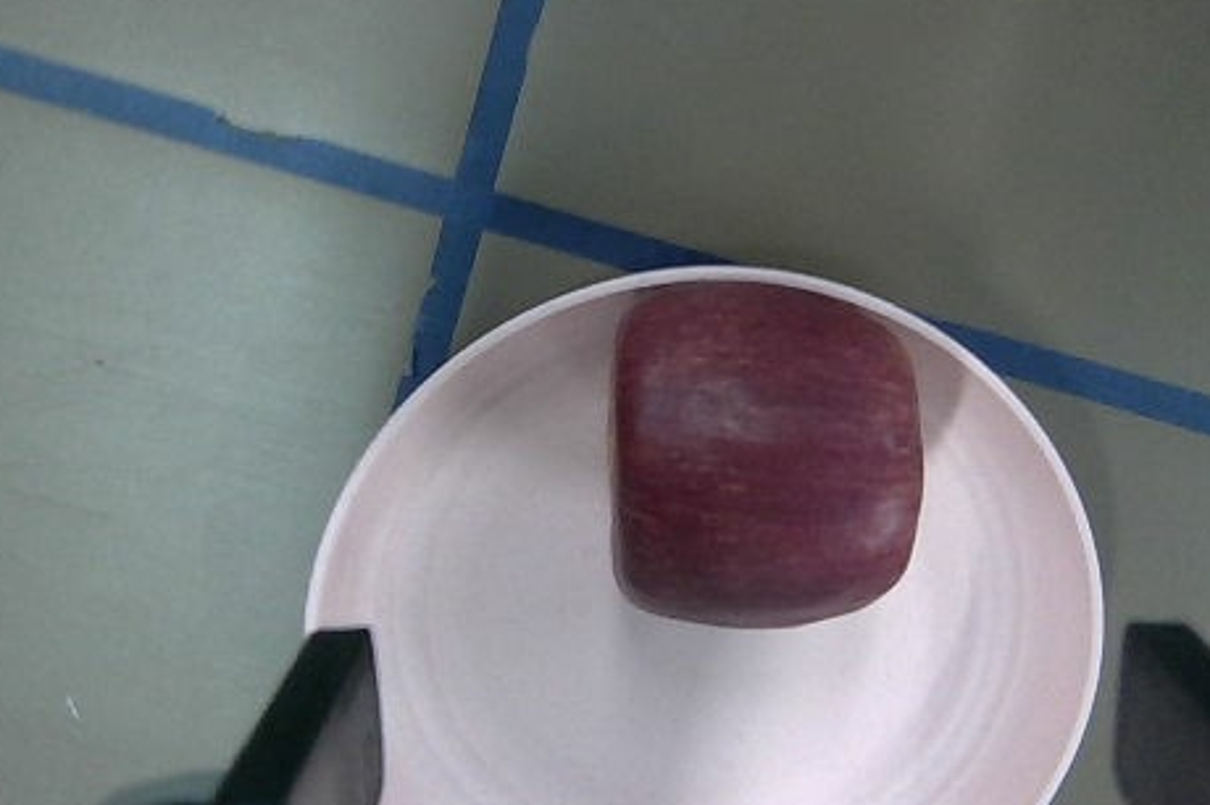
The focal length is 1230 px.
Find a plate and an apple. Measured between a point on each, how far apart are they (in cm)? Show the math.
Plate: pixel (643, 801), depth: about 33.9 cm
Apple: pixel (766, 406), depth: about 23.9 cm
Gap across the image: about 11.6 cm
Depth gap = 33.9 - 23.9 = 10.0 cm
Distance = sqrt(gap across the image^2 + depth gap^2) = sqrt(11.6^2 + 10.0^2) = 15.3 cm
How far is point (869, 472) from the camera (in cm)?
24.0
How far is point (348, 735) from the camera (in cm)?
13.1
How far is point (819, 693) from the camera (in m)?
0.33
